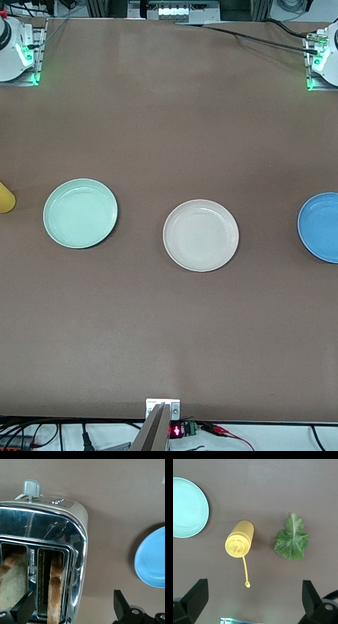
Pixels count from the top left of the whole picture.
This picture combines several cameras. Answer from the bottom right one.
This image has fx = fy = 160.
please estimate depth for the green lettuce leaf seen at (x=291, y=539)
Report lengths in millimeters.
547 millimeters.
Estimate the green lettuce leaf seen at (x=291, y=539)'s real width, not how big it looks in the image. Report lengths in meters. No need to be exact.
0.11 meters.
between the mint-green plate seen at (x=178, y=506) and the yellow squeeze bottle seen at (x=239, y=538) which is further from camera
The mint-green plate.
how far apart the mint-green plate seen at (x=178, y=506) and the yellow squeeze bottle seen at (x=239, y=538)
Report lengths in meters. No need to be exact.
0.29 meters.
